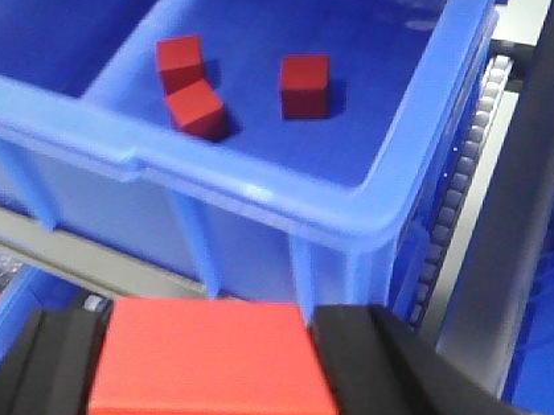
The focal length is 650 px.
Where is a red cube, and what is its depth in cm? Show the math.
Location: (210, 414)
Endpoints: (89, 405), (335, 405)
Apparent size = 335 - 89 = 246 px
Physical size: about 3.3 cm
Distance from the camera = focal length * physical size / apparent size = 650 * 3.3 / 246 = 8.7 cm
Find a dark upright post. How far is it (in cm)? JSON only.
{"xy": [534, 143], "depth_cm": 45.4}
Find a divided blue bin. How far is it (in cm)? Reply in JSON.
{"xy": [111, 150], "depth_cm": 31.2}
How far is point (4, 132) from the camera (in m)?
0.350
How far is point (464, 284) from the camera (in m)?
0.405
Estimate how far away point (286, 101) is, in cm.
51.6
